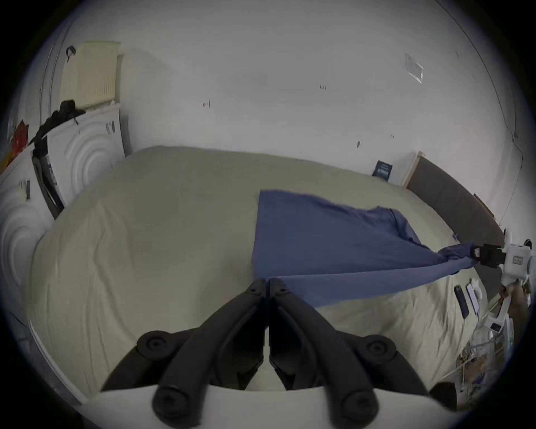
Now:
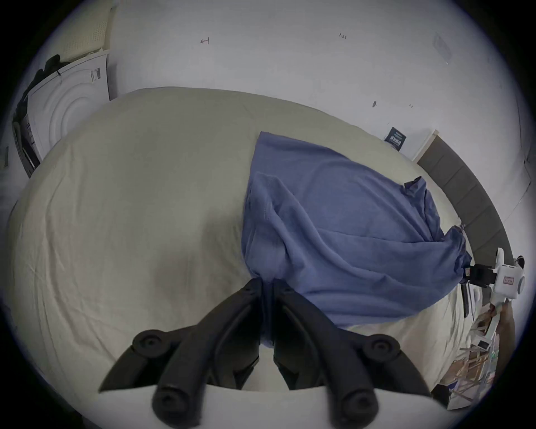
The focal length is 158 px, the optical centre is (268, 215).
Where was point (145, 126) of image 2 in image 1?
[172, 195]
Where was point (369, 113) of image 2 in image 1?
[355, 152]
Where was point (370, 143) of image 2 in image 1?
[356, 184]
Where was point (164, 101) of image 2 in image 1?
[180, 166]
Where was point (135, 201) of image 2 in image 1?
[184, 260]
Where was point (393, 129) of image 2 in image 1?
[379, 162]
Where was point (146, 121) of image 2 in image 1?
[172, 190]
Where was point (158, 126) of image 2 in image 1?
[183, 196]
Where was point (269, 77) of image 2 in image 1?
[265, 135]
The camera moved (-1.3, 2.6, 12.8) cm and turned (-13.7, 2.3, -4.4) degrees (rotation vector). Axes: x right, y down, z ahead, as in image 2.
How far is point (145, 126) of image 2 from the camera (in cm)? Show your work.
Match in image 1: (172, 195)
Lens distortion: too large to triangulate
Estimated depth: about 25.5 cm
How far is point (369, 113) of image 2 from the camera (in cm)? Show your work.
Match in image 1: (355, 152)
Lens distortion: too large to triangulate
Estimated depth: about 68.5 cm
